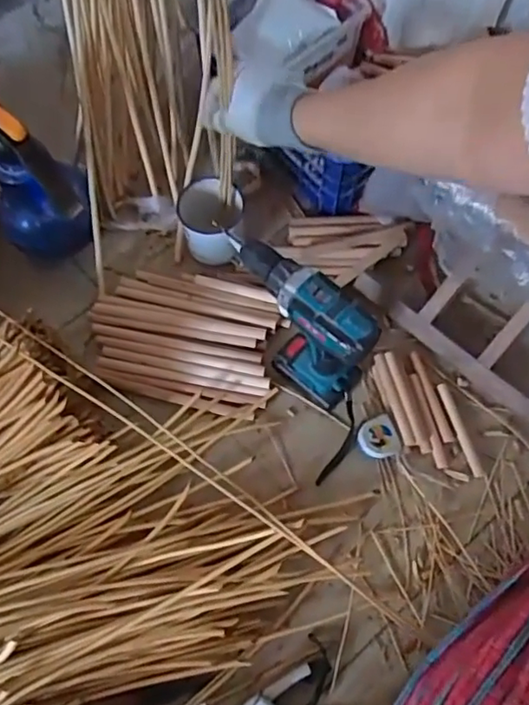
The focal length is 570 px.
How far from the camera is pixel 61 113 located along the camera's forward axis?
3.579 ft

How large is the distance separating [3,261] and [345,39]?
605 mm

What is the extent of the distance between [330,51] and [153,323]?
46.2cm

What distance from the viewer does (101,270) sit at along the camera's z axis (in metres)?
0.85

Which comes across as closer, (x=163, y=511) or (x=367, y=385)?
(x=163, y=511)

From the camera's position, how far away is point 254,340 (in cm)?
80.4

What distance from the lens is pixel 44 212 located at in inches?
30.52

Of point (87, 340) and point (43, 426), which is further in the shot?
point (87, 340)

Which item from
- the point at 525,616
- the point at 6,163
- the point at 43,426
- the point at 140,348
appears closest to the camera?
the point at 525,616

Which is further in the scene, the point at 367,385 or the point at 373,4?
the point at 373,4

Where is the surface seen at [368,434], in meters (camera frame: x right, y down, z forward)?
(0.136, 0.108, 0.746)

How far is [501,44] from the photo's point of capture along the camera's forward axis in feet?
1.25

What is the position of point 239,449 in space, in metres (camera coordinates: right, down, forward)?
(-0.034, 0.132, 0.764)

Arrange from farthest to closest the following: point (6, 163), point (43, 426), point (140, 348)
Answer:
point (140, 348) > point (6, 163) > point (43, 426)

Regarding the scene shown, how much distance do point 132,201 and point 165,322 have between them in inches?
8.58

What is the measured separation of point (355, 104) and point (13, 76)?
32.02 inches

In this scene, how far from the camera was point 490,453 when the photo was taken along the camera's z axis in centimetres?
75.9

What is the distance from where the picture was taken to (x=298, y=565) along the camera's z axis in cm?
67.9

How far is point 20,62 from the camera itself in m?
1.03

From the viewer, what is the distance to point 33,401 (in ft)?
2.09

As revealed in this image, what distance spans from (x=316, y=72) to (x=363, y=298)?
332 mm

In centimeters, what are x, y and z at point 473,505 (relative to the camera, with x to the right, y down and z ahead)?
(27.0, 19.8, 73.8)

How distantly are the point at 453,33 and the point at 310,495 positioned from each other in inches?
26.05
